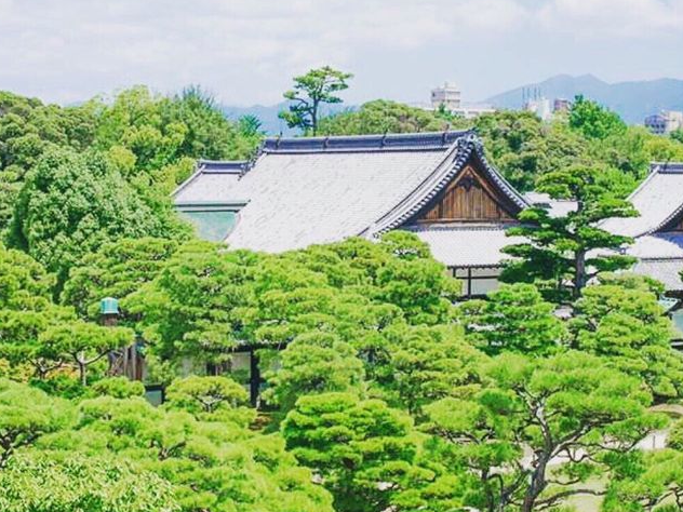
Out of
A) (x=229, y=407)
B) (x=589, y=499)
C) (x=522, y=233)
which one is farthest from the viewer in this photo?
(x=522, y=233)

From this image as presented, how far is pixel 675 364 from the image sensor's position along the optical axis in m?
20.4

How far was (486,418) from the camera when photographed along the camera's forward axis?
13954 millimetres

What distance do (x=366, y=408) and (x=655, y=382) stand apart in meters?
8.12

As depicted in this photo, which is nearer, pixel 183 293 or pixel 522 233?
pixel 183 293

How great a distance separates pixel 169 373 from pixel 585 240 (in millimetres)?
12696

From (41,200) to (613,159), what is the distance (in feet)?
147

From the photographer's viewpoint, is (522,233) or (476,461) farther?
(522,233)

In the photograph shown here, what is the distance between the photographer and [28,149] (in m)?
52.0

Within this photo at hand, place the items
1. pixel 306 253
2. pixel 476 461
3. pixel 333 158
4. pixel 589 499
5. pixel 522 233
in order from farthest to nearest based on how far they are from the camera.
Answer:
1. pixel 333 158
2. pixel 522 233
3. pixel 306 253
4. pixel 589 499
5. pixel 476 461

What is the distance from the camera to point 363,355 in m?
21.4

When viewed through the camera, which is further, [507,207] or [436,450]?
[507,207]

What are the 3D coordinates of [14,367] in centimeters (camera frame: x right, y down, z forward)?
(-573, 197, 1879)

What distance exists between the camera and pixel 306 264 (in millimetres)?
23392

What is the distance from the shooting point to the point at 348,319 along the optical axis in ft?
64.7

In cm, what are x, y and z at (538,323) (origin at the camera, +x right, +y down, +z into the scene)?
(441, 151, 2319)

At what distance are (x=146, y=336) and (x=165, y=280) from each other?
3.96 ft

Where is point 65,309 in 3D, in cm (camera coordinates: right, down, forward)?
(-523, 102, 2024)

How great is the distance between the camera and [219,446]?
13633 mm

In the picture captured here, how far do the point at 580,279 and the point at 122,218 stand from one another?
1318cm

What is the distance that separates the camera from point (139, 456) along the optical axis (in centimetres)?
1315

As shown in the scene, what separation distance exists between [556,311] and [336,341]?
12.4m

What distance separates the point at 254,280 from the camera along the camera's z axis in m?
21.5
